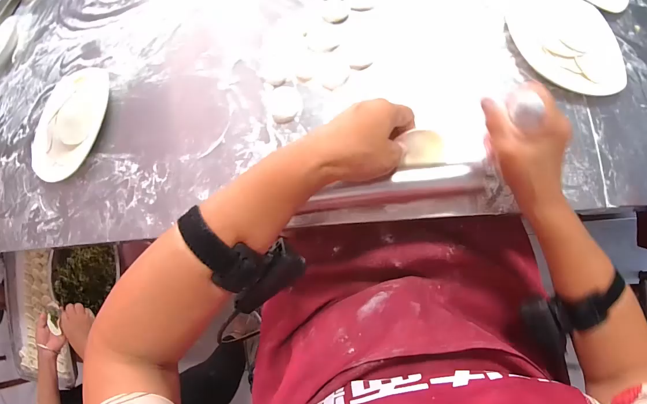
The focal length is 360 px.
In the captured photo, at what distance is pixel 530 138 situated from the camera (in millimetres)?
251

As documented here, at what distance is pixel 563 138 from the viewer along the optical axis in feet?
0.792

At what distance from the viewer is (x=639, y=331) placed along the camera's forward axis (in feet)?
0.710

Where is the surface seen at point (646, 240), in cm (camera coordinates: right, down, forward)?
(63.6, 6.0, 48.3)

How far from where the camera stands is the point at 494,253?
1.261ft

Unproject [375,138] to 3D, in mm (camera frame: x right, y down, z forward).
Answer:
(40, -50, 273)

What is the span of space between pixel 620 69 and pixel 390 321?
450 mm

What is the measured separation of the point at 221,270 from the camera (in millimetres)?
239

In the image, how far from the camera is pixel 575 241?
255 millimetres

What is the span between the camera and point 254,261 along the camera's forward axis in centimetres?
25.3

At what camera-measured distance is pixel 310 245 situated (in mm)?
427

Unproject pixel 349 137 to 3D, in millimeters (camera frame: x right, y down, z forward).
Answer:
(19, -48, 260)

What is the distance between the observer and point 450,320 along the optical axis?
310 mm
